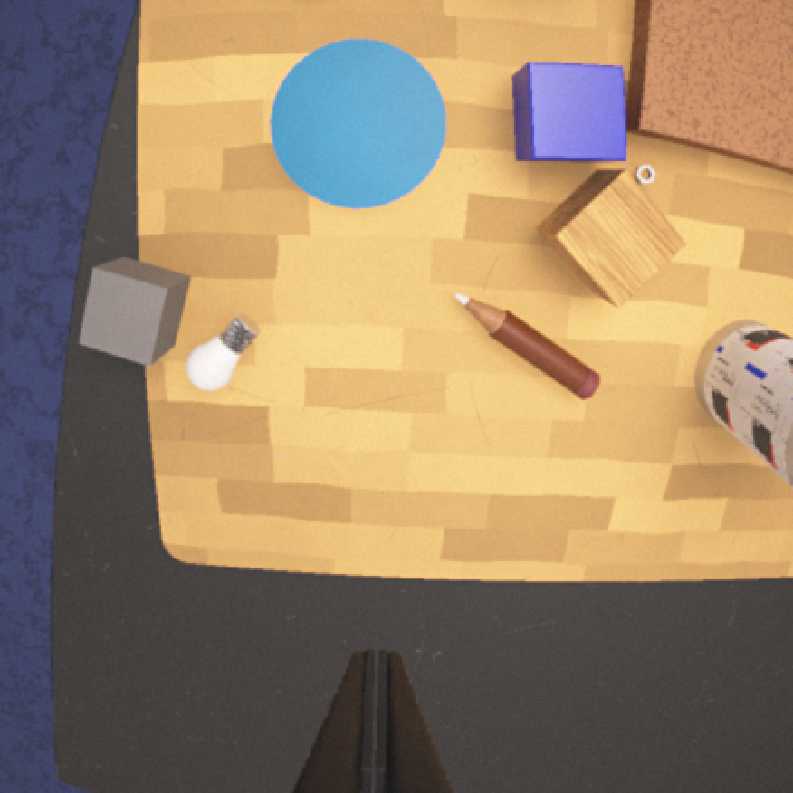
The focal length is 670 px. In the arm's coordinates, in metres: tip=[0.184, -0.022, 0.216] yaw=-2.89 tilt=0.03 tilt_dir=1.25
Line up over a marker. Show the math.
Marker: pixel (535, 348)
Going straight down, the gripper lands at: (389, 357)
Error right in the image ≈ 0.078 m
Error up in the image ≈ 0.012 m
Image right, in the arm's axes = (cos(yaw), sin(yaw)) = (cos(-2.89), sin(-2.89)) = (-0.969, -0.249)
Image up, in the arm's axes = (-sin(yaw), cos(yaw)) = (0.249, -0.969)
Move = error right * image right + error up * image up = 0.078 * (-0.969, -0.249) + 0.012 * (0.249, -0.969) = (-0.073, -0.031) m
New position = tip + move = (0.184, -0.022) + (-0.073, -0.031) = (0.111, -0.053) m
Distance to move = sqrt((-0.073)^2 + (-0.031)^2) = 0.079 m
Lined up before the move (within 0.02 m)? 0.079 >= 0.02, so no
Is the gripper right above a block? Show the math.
Block: pixel (134, 310)
Going straight down, the gripper lands at: (389, 357)
Error right in the image ≈ -0.131 m
Error up in the image ≈ 0.036 m
Image right, in the arm's axes = (cos(yaw), sin(yaw)) = (cos(-2.89), sin(-2.89)) = (-0.969, -0.249)
Image up, in the arm's axes = (-sin(yaw), cos(yaw)) = (0.249, -0.969)
Move = error right * image right + error up * image up = -0.131 * (-0.969, -0.249) + 0.036 * (0.249, -0.969) = (0.136, -0.002) m
New position = tip + move = (0.184, -0.022) + (0.136, -0.002) = (0.320, -0.024) m
Distance to move = sqrt(0.136^2 + (-0.002)^2) = 0.136 m
Lined up (within 0.02 m)? 0.136 >= 0.02, so no
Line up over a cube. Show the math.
Cube: pixel (611, 236)
Going straight down, the gripper lands at: (389, 357)
Error right in the image ≈ 0.106 m
Error up in the image ≈ 0.077 m
Image right, in the arm's axes = (cos(yaw), sin(yaw)) = (cos(-2.89), sin(-2.89)) = (-0.969, -0.249)
Image up, in the arm's axes = (-sin(yaw), cos(yaw)) = (0.249, -0.969)
Move = error right * image right + error up * image up = 0.106 * (-0.969, -0.249) + 0.077 * (0.249, -0.969) = (-0.084, -0.101) m
New position = tip + move = (0.184, -0.022) + (-0.084, -0.101) = (0.100, -0.123) m
Distance to move = sqrt((-0.084)^2 + (-0.101)^2) = 0.131 m
Lined up before the move (within 0.02 m)? 0.131 >= 0.02, so no
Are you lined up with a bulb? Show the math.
Bulb: pixel (221, 353)
Going straight down, the gripper lands at: (389, 357)
Error right in the image ≈ -0.091 m
Error up in the image ≈ 0.007 m
Image right, in the arm's axes = (cos(yaw), sin(yaw)) = (cos(-2.89), sin(-2.89)) = (-0.969, -0.249)
Image up, in the arm's axes = (-sin(yaw), cos(yaw)) = (0.249, -0.969)
Move = error right * image right + error up * image up = -0.091 * (-0.969, -0.249) + 0.007 * (0.249, -0.969) = (0.090, 0.016) m
New position = tip + move = (0.184, -0.022) + (0.090, 0.016) = (0.274, -0.006) m
Distance to move = sqrt(0.090^2 + 0.016^2) = 0.091 m
Lined up (within 0.02 m)? 0.091 >= 0.02, so no
